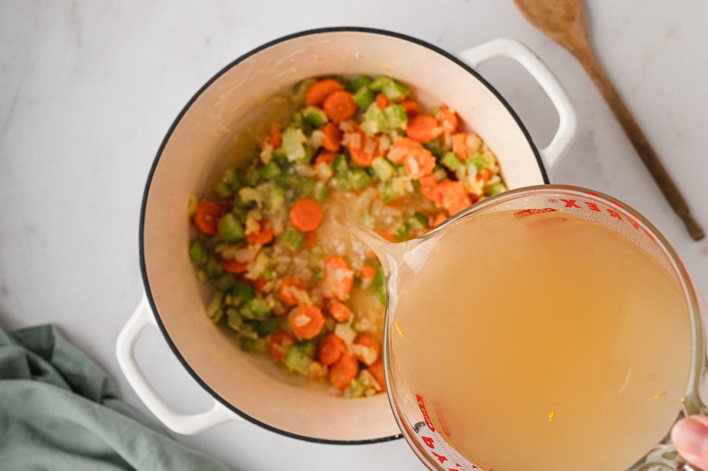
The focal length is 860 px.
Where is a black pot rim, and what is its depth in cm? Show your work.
Pixel: (165, 142)
Edges: (196, 380), (389, 32)
Apparent size = √((389 − 196)² + (380 − 32)²) = 398 px
True size ≈ 25.4 cm
Distance from the camera = focal length × true size / apparent size = 860 × 25.4 / 398 = 54.9 cm
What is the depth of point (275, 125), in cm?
62.6
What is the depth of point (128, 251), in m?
0.64
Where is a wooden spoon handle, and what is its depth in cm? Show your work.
Pixel: (639, 141)
Edges: (583, 51), (700, 238)
Apparent size = √((700 − 583)² + (238 − 51)²) = 221 px
True size ≈ 15.2 cm
Distance from the camera = focal length × true size / apparent size = 860 × 15.2 / 221 = 59.1 cm
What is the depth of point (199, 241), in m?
0.62
